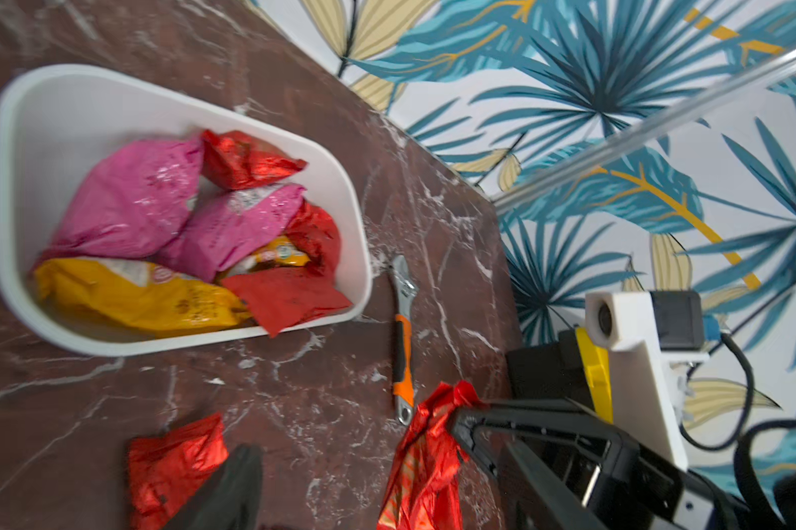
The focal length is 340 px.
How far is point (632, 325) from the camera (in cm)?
17.9
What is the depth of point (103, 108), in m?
0.21
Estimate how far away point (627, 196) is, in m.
0.71
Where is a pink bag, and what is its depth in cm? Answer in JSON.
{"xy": [133, 201], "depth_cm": 22.1}
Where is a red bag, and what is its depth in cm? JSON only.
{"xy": [418, 525], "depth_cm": 18.7}
